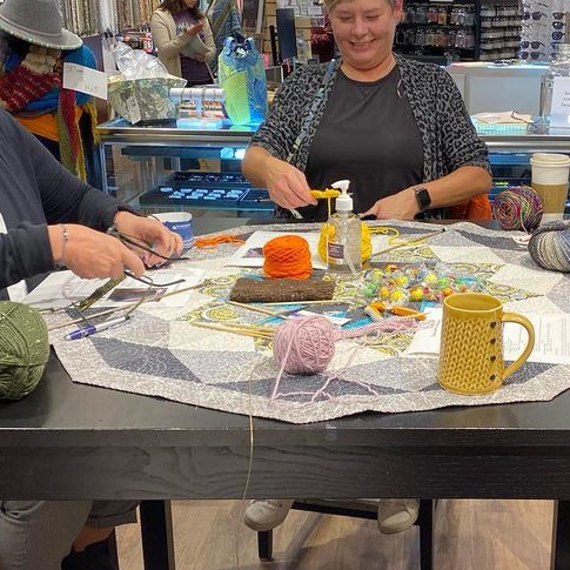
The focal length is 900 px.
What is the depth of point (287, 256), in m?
1.756
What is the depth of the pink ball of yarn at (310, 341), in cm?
133.7
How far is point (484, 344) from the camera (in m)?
1.283
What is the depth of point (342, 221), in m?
1.834
